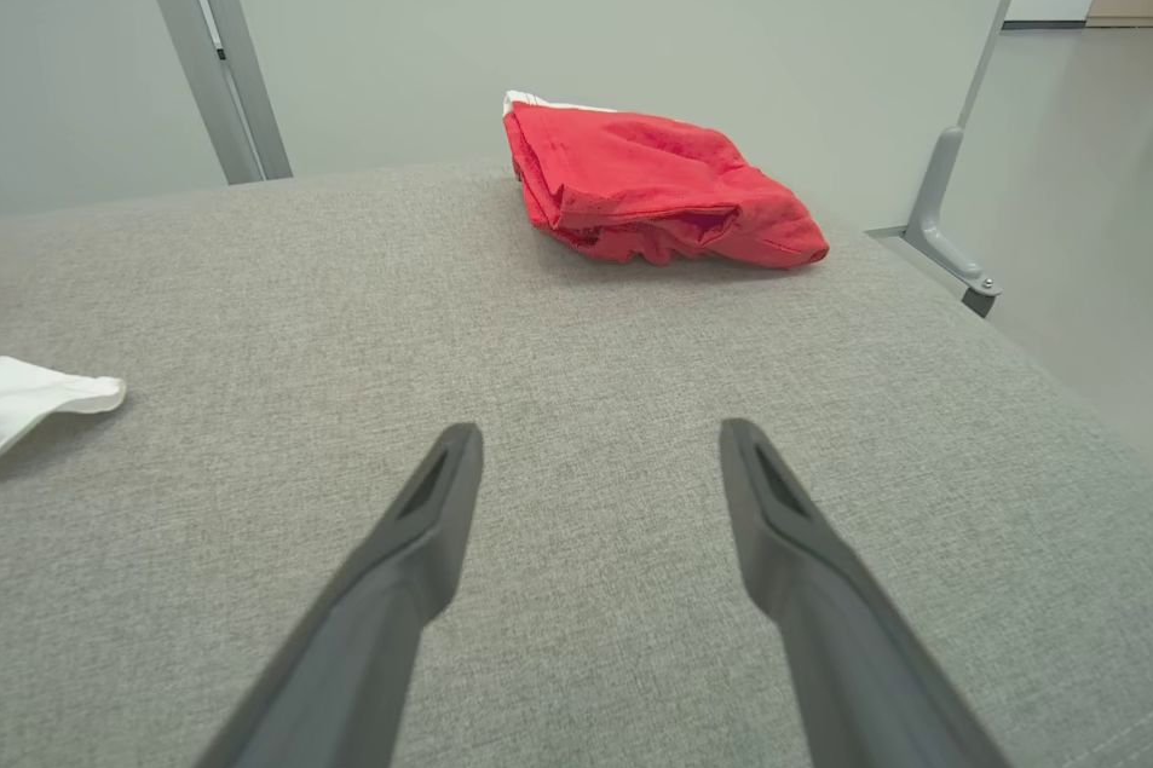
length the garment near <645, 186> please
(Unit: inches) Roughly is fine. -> 6 in
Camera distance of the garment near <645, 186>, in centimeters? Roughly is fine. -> 28 cm
